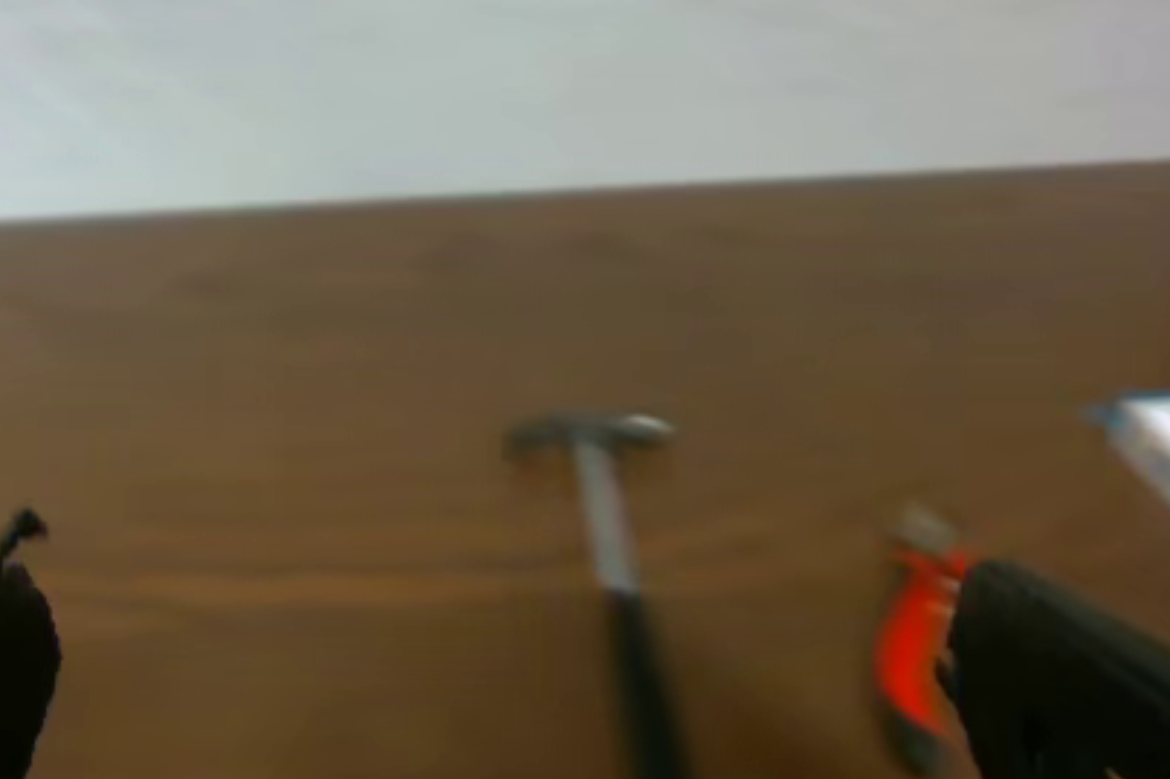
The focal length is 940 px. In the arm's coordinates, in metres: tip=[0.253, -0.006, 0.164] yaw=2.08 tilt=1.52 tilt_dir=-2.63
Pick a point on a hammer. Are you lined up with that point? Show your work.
Hammer: pixel (595, 432)
Going straight down, the gripper lands: below the picture
Error right in the picture: about 0.030 m
Error up in the picture: about 0.255 m
Picture right, in the arm's axes = (cos(yaw), sin(yaw)) = (cos(2.08), sin(2.08)) = (-0.487, 0.873)
Picture up, in the arm's axes = (-sin(yaw), cos(yaw)) = (-0.873, -0.487)
Move = error right * picture right + error up * picture up = 0.030 * (-0.487, 0.873) + 0.255 * (-0.873, -0.487) = (-0.237, -0.098) m
New position = tip + move = (0.253, -0.006) + (-0.237, -0.098) = (0.016, -0.104) m
Length of the move = sqrt((-0.237)^2 + (-0.098)^2) = 0.256 m
Lined up (within 0.02 m)? 0.256 >= 0.02, so no
